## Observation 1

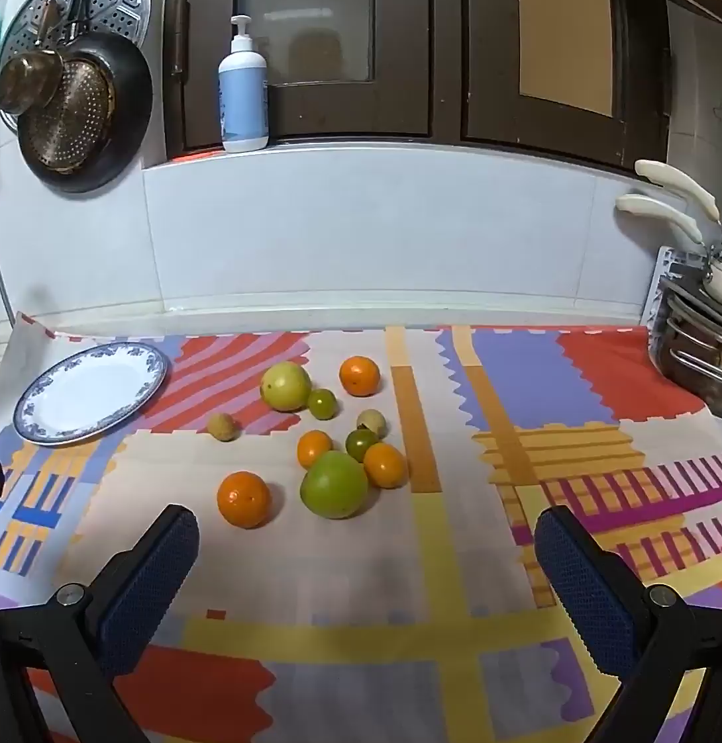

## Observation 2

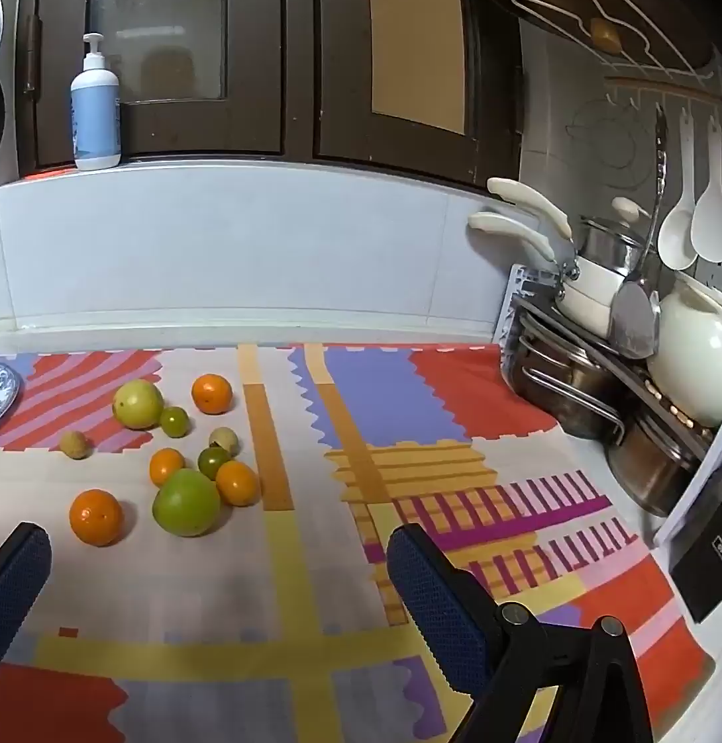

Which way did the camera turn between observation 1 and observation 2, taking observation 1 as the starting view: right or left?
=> right
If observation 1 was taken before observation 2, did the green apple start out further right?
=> yes
